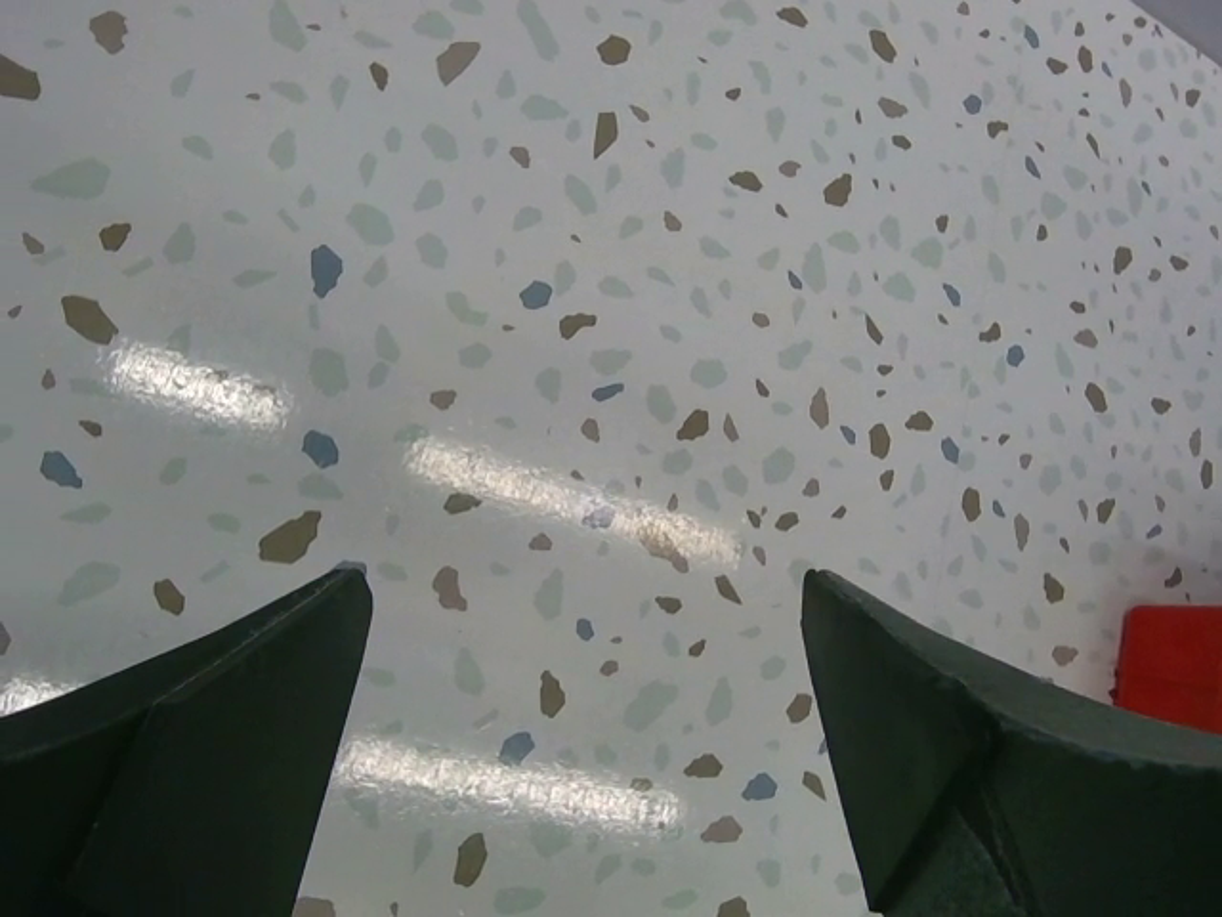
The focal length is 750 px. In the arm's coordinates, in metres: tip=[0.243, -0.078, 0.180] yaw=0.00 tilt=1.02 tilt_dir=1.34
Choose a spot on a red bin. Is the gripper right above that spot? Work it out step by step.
Red bin: pixel (1175, 660)
Where the gripper would land: (451, 576)
Offset right in the image ≈ 0.397 m
Offset up in the image ≈ -0.047 m
Image right, in the arm's axes = (cos(yaw), sin(yaw)) = (cos(0.00), sin(0.00)) = (1.000, 0.000)
Image up, in the arm's axes = (-sin(yaw), cos(yaw)) = (0.000, 1.000)
Move = offset right × image right + offset up × image up = 0.397 × (1.000, 0.000) + (-0.047) × (0.000, 1.000) = (0.397, -0.047) m
New position = tip + move = (0.243, -0.078) + (0.397, -0.047) = (0.640, -0.125) m
Length of the move = √(0.397² + (-0.047)²) = 0.400 m
Lined up (within 0.02 m)? 0.400 ≥ 0.02, so no
